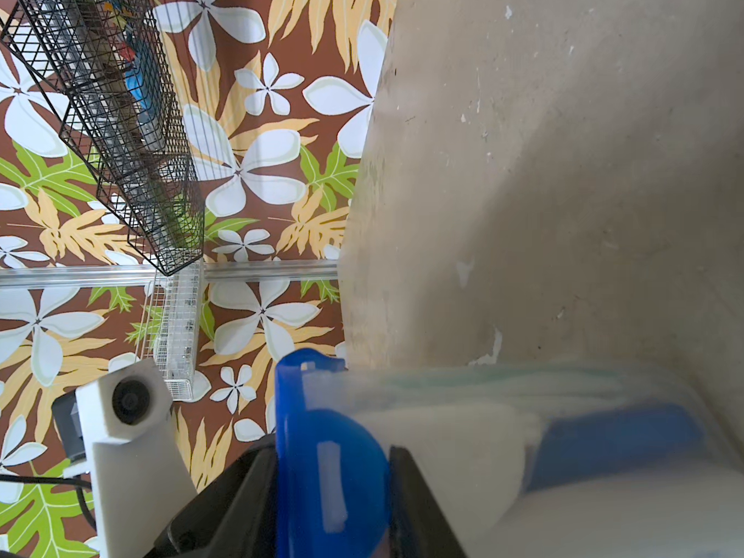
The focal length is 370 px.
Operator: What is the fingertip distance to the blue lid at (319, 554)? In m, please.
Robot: The gap from the gripper tips to the blue lid is around 0.019 metres.
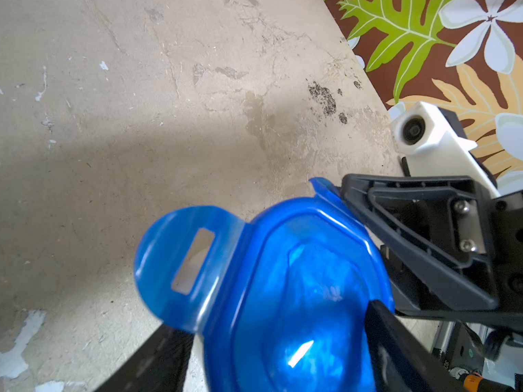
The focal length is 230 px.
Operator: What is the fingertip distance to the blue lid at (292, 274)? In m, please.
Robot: The gap from the gripper tips to the blue lid is around 0.023 metres.
